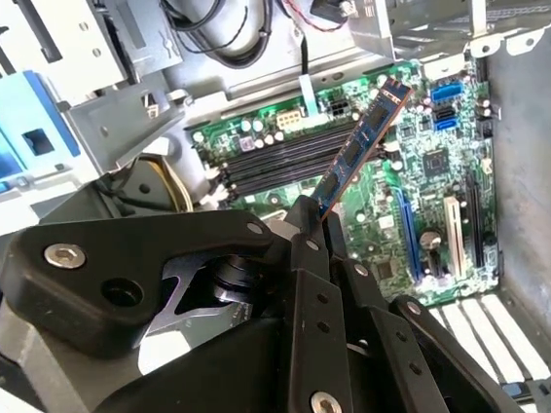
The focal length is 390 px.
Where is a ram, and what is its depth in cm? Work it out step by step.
Position in the image: (363, 145)
Edge pixels: (318, 201), (401, 85)
Apparent span = sqrt((401 - 318)^2 + (201 - 85)^2) = 143 px
Real span: about 5.3 cm
Distance from the camera = focal length * real span / apparent span = 390 * 5.3 / 143 = 14.5 cm
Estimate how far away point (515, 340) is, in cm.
34.6
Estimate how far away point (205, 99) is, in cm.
31.6
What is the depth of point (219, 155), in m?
0.33
